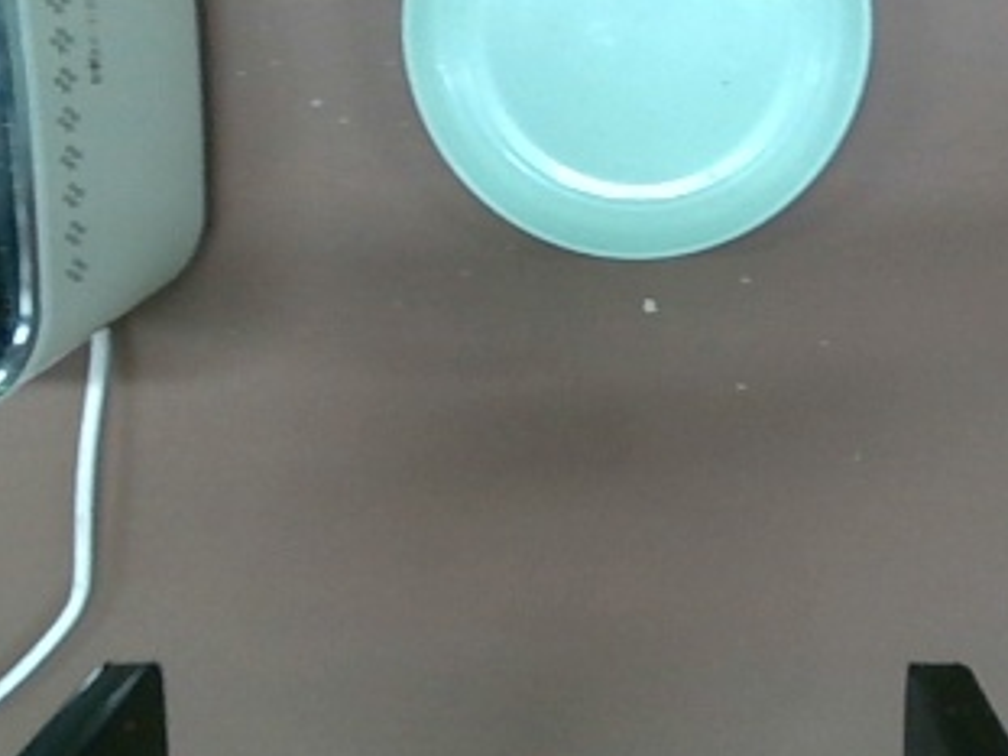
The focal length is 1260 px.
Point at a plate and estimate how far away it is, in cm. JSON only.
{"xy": [633, 14], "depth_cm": 55.0}
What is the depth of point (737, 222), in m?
0.56
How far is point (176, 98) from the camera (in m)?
0.52
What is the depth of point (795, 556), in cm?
61.1
